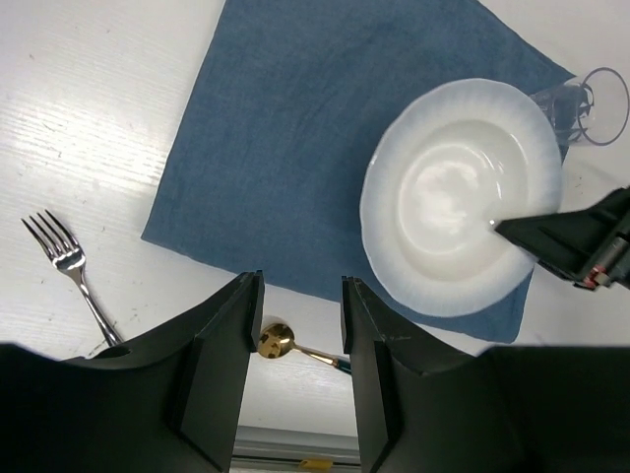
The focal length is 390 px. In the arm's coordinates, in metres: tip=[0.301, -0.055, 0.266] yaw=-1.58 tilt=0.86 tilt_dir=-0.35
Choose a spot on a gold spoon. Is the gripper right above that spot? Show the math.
Gold spoon: pixel (277, 340)
Spot straight below the gripper: (220, 235)
Offset right in the image ≈ 0.056 m
Offset up in the image ≈ -0.111 m
Image right, in the arm's axes = (cos(yaw), sin(yaw)) = (cos(-1.58), sin(-1.58)) = (-0.009, -1.000)
Image up, in the arm's axes = (-sin(yaw), cos(yaw)) = (1.000, -0.009)
Move = offset right × image right + offset up × image up = 0.056 × (-0.009, -1.000) + (-0.111) × (1.000, -0.009) = (-0.112, -0.055) m
Target = tip + move = (0.301, -0.055) + (-0.112, -0.055) = (0.189, -0.110) m
Distance to move = √((-0.112)² + (-0.055)²) = 0.125 m
Lined up (within 0.02 m)? 0.125 ≥ 0.02, so no
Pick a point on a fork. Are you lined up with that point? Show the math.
Fork: pixel (60, 245)
Spot straight below the gripper: (220, 235)
Offset right in the image ≈ -0.139 m
Offset up in the image ≈ -0.006 m
Image right, in the arm's axes = (cos(yaw), sin(yaw)) = (cos(-1.58), sin(-1.58)) = (-0.009, -1.000)
Image up, in the arm's axes = (-sin(yaw), cos(yaw)) = (1.000, -0.009)
Move = offset right × image right + offset up × image up = -0.139 × (-0.009, -1.000) + (-0.006) × (1.000, -0.009) = (-0.005, 0.139) m
Target = tip + move = (0.301, -0.055) + (-0.005, 0.139) = (0.296, 0.084) m
Distance to move = √((-0.005)² + 0.139²) = 0.139 m
Lined up (within 0.02 m)? 0.139 ≥ 0.02, so no
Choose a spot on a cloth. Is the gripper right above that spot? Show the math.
Cloth: pixel (302, 84)
Spot straight below the gripper: (220, 235)
Offset right in the image ≈ 0.082 m
Offset up in the image ≈ 0.152 m
Image right, in the arm's axes = (cos(yaw), sin(yaw)) = (cos(-1.58), sin(-1.58)) = (-0.009, -1.000)
Image up, in the arm's axes = (-sin(yaw), cos(yaw)) = (1.000, -0.009)
Move = offset right × image right + offset up × image up = 0.082 × (-0.009, -1.000) + 0.152 × (1.000, -0.009) = (0.151, -0.083) m
Target = tip + move = (0.301, -0.055) + (0.151, -0.083) = (0.452, -0.138) m
Distance to move = √(0.151² + (-0.083)²) = 0.172 m
Lined up (within 0.02 m)? 0.172 ≥ 0.02, so no
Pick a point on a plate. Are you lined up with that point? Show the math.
Plate: pixel (469, 160)
Spot straight below the gripper: (220, 235)
Offset right in the image ≈ 0.206 m
Offset up in the image ≈ 0.072 m
Image right, in the arm's axes = (cos(yaw), sin(yaw)) = (cos(-1.58), sin(-1.58)) = (-0.009, -1.000)
Image up, in the arm's axes = (-sin(yaw), cos(yaw)) = (1.000, -0.009)
Move = offset right × image right + offset up × image up = 0.206 × (-0.009, -1.000) + 0.072 × (1.000, -0.009) = (0.070, -0.207) m
Target = tip + move = (0.301, -0.055) + (0.070, -0.207) = (0.371, -0.262) m
Distance to move = √(0.070² + (-0.207)²) = 0.219 m
Lined up (within 0.02 m)? 0.219 ≥ 0.02, so no
